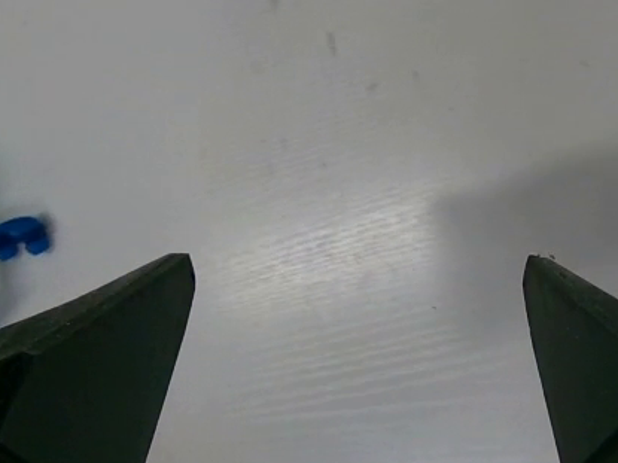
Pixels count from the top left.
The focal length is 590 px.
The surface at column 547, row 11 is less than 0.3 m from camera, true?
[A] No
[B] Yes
B
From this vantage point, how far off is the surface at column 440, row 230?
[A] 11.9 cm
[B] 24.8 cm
B
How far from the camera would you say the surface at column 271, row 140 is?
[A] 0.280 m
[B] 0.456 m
A
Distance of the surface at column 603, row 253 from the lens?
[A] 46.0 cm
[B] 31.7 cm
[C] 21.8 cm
C
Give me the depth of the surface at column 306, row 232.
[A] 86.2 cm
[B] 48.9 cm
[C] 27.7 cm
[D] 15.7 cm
C
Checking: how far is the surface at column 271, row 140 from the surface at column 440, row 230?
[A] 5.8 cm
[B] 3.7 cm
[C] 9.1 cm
C
